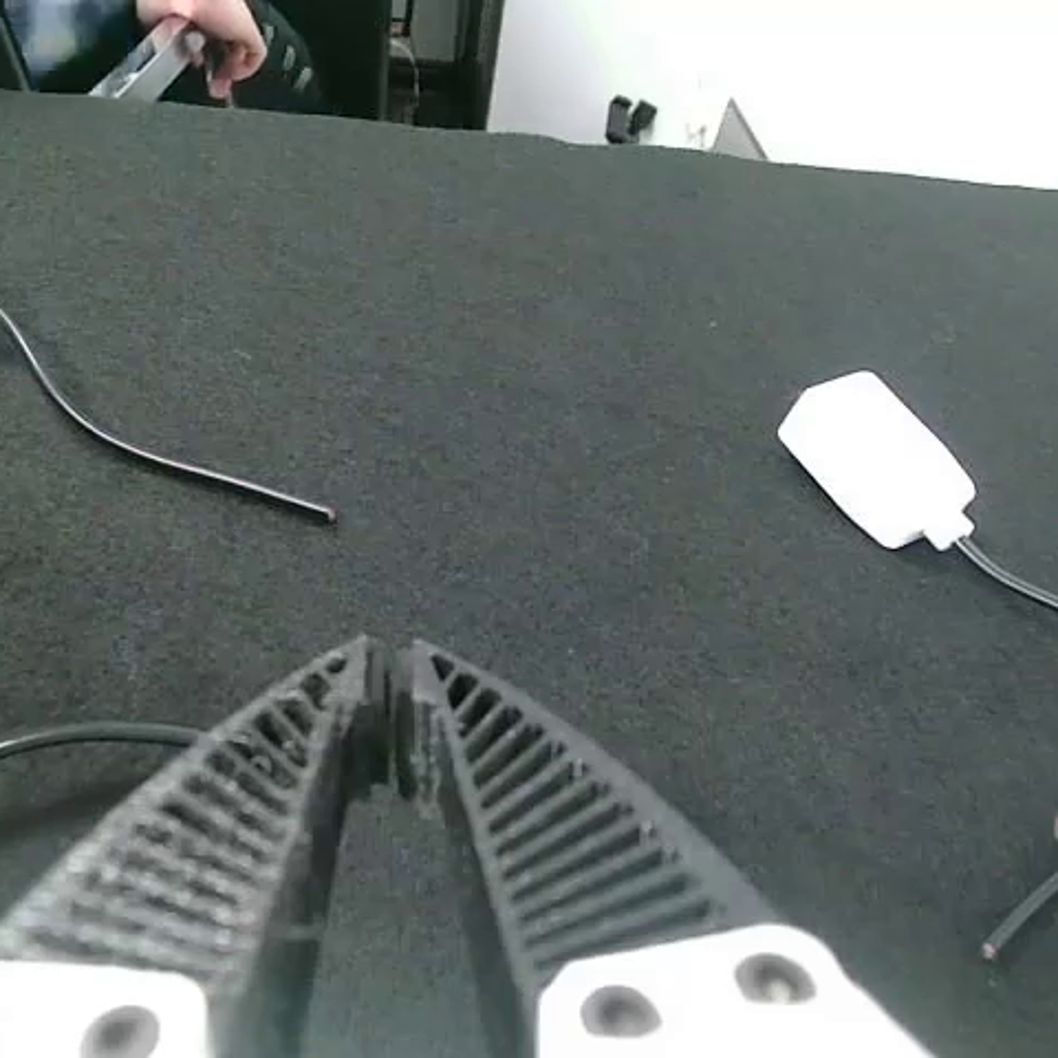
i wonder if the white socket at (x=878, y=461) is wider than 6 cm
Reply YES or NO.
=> NO
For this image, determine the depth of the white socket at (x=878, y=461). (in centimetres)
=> The white socket at (x=878, y=461) is at a depth of 27.2 cm.
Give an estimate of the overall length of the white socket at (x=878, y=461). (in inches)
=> The estimate for the length of the white socket at (x=878, y=461) is 2.2 in.
